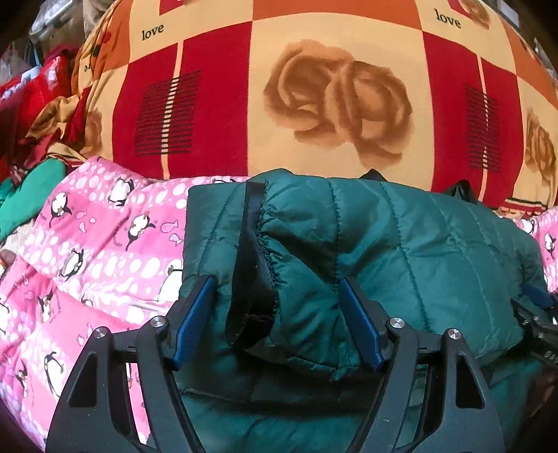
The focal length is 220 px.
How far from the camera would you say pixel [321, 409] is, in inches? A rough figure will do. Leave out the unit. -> 3
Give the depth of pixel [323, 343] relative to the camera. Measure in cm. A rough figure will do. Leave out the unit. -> 9
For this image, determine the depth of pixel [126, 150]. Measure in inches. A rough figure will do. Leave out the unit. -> 12
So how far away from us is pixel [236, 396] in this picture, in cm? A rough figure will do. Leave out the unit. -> 9
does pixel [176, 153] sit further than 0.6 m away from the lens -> No
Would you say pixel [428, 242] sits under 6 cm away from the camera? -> No
